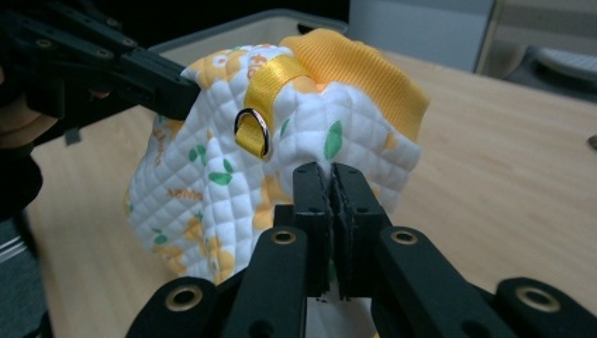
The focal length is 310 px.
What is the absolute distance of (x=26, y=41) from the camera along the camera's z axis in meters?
0.136

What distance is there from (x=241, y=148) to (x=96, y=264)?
23.1cm

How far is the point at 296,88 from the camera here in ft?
0.384

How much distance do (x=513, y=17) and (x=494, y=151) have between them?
1140 millimetres

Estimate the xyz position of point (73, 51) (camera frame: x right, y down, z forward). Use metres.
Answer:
(-0.109, -0.057, 0.147)

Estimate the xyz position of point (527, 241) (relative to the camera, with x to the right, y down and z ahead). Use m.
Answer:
(0.192, 0.061, 0.254)

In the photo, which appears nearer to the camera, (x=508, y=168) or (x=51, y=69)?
(x=51, y=69)

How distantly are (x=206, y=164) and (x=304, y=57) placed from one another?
7.5 centimetres

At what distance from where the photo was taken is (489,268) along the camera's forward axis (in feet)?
0.786

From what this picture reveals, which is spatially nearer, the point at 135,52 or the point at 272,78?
the point at 272,78

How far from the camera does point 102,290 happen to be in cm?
25.9

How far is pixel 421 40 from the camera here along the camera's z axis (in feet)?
4.549

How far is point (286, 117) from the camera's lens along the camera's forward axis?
118mm

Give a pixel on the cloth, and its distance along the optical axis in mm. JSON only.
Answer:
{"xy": [303, 127], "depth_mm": 111}

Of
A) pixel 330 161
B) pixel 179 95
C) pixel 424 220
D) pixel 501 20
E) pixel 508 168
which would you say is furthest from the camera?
pixel 501 20

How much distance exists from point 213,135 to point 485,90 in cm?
43.4

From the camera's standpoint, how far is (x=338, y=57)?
132 mm

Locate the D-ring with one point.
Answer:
(252, 131)

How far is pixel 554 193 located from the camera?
289 mm
